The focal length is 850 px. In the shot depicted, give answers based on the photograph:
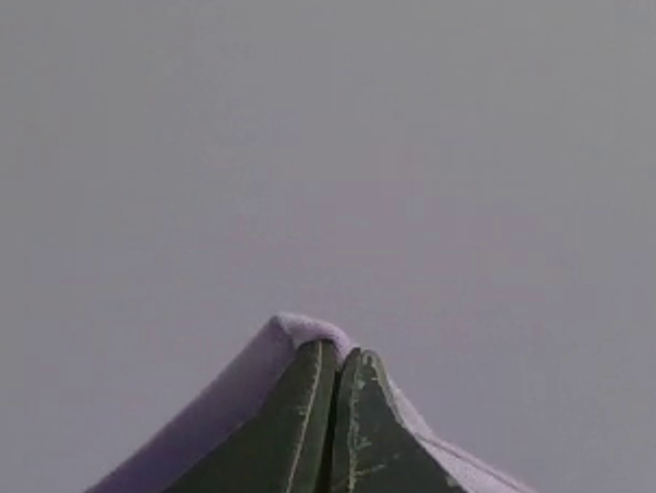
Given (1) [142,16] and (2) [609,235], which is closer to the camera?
(1) [142,16]

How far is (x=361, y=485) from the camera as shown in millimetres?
86

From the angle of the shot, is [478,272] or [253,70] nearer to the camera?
[253,70]

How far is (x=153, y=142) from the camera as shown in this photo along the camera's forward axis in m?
0.316

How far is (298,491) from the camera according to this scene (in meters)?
0.086

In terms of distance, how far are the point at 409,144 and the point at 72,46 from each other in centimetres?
13.6

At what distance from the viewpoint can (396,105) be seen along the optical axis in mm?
333

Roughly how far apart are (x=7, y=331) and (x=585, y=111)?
25.9cm

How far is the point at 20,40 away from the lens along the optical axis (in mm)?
279

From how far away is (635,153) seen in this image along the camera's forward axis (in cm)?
38.6

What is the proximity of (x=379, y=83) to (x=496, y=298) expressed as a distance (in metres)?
0.147

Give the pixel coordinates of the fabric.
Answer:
(209, 413)

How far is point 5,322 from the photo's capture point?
0.351 metres

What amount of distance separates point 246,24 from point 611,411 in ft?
1.165

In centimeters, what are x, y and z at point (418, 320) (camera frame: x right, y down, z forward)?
(4.5, 3.6, 41.7)

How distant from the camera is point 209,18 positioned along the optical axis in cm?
29.1

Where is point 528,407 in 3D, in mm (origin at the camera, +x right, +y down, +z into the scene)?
(118, 94, 493)

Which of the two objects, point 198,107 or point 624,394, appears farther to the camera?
point 624,394
